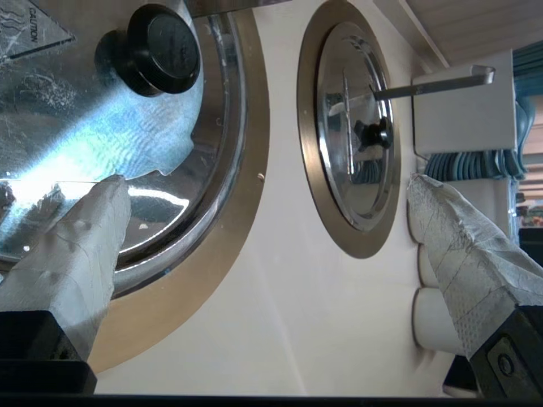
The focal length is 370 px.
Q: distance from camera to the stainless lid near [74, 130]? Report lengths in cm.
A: 16.2 cm or so.
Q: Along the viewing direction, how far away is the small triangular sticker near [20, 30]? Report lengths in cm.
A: Approximately 14.4 cm.
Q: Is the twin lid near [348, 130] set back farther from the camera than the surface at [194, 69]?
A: Yes
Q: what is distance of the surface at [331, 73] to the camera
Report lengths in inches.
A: Somewhere near 15.4 in.
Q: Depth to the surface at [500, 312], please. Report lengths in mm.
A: 87 mm.
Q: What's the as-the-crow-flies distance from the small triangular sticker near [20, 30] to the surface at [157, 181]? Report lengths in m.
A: Somewhere around 0.091 m.
